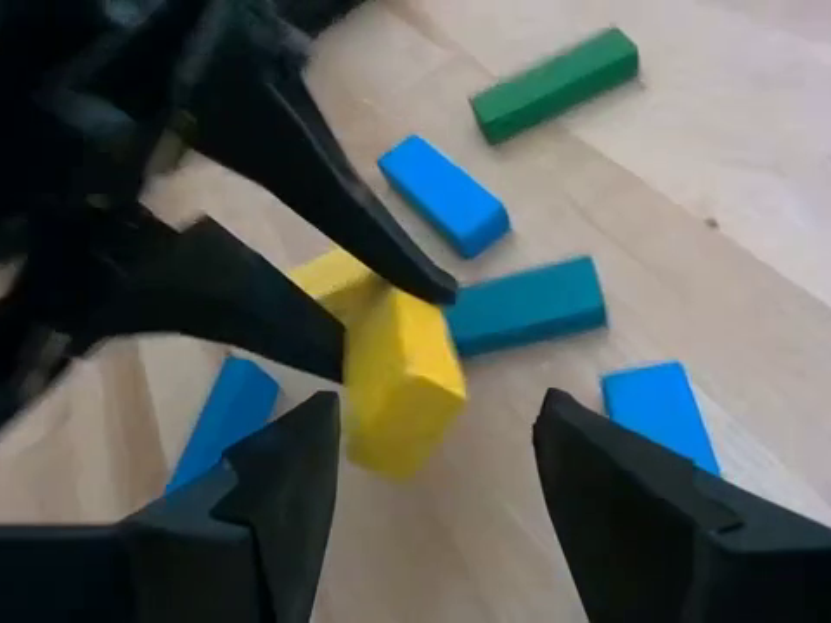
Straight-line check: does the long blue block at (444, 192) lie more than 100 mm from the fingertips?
Yes.
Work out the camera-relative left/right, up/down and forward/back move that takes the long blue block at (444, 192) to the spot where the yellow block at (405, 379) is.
21 mm left, 67 mm down and 138 mm back.
